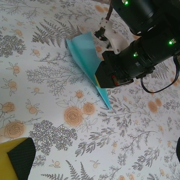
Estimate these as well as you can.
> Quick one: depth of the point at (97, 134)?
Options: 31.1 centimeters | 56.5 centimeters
31.1 centimeters
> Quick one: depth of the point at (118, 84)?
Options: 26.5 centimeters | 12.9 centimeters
26.5 centimeters
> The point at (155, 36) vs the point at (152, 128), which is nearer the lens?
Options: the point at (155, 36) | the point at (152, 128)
the point at (155, 36)
